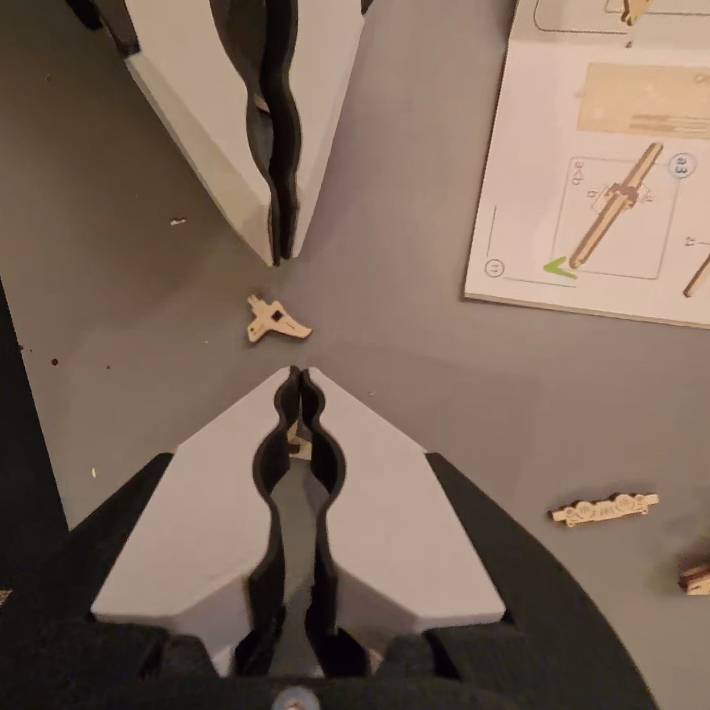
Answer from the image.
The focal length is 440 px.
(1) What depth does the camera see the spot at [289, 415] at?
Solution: 125 mm
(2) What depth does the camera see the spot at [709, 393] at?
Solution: 159 mm
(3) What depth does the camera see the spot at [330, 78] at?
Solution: 128 mm
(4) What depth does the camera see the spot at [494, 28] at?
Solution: 177 mm
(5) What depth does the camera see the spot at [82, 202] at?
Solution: 173 mm
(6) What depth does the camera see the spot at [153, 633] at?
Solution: 53 mm
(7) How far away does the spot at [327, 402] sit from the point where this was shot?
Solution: 112 mm
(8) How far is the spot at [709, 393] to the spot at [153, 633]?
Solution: 179 mm
